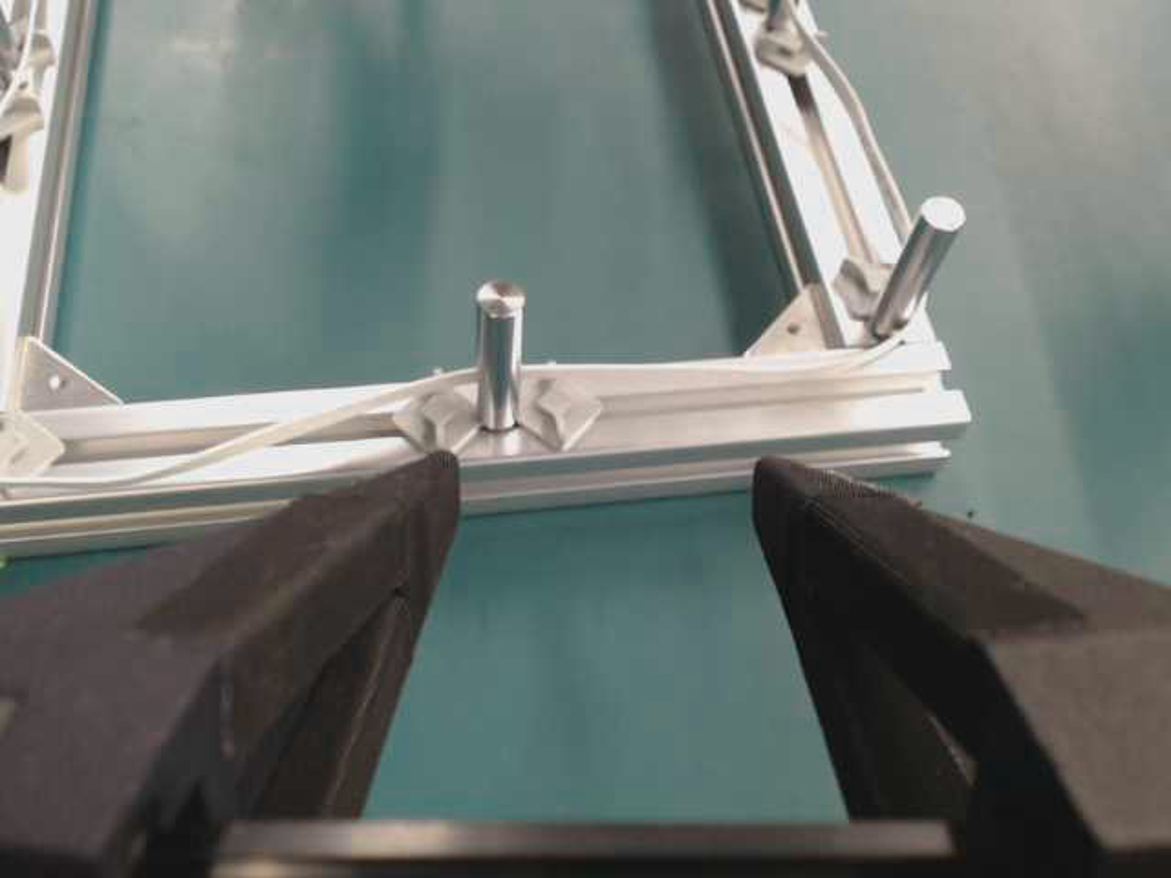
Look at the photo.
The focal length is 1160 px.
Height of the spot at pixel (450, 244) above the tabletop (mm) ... 0
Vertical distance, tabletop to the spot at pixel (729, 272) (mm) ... 0
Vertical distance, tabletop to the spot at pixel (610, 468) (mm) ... 18
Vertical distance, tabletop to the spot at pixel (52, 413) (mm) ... 28
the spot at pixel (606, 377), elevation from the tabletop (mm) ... 32
